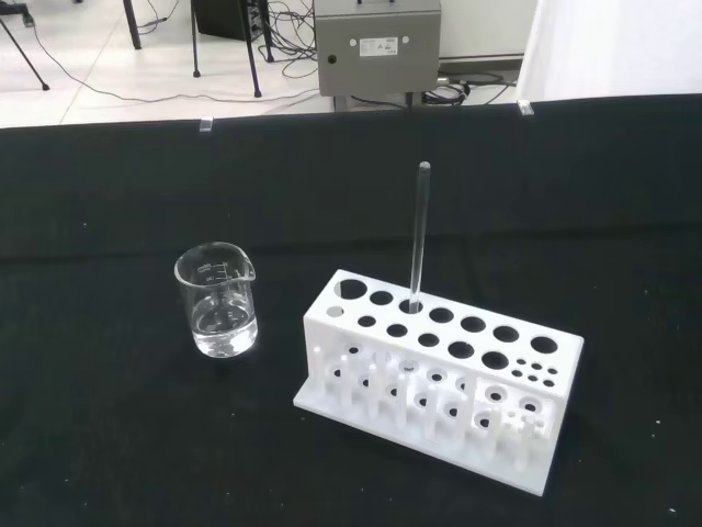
**How big is the depth gap between the spot at pixel [541, 76] and the spot at pixel [259, 332]?**
86.3 cm

**I'd like the distance from the camera to the spot at pixel [2, 460].**
58.4 cm

**How far into the scene is the spot at pixel [6, 378], counting from the camera?**
65.5 cm

**Tell me the distance from the viewpoint to the spot at pixel [177, 158].**
96.3 cm

**Using depth, how far is the spot at pixel [259, 332] from the spot at pixel [541, 76]?**
113.2 cm

